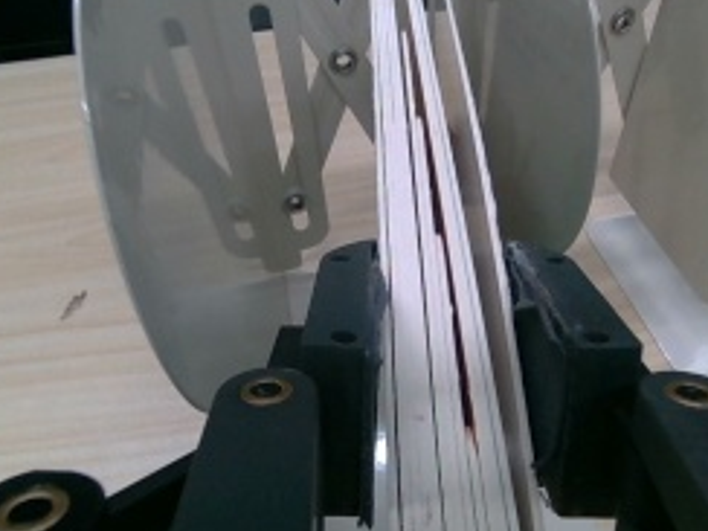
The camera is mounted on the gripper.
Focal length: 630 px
### The scissor links @ (340, 59) — depth? Use a full sentence. It may not be in the frame, in which case answer none.
The range from the camera to the scissor links @ (340, 59) is 20.9 cm.

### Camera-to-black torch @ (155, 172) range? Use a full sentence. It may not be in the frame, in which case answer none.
none

### Need the closer of the point at (613, 140) and the point at (108, 457) to the camera. Use a full sentence.
Comparing the point at (613, 140) with the point at (108, 457), the nearer to the camera is the point at (108, 457).

